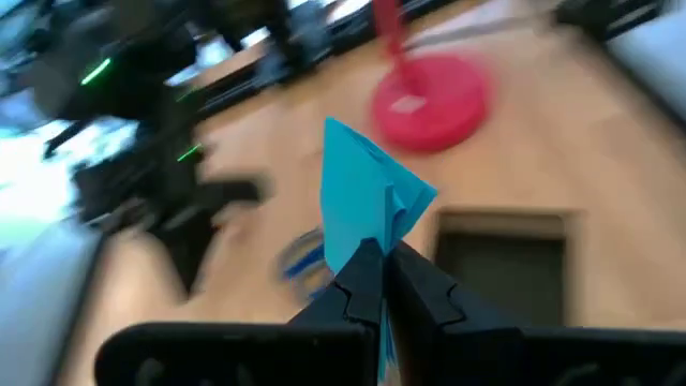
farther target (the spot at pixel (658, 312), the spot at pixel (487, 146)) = The spot at pixel (487, 146)
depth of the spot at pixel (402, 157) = 40.2 cm
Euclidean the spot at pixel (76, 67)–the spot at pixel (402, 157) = 30.7 cm
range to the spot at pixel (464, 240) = 32.3 cm
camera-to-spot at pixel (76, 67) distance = 25.4 cm
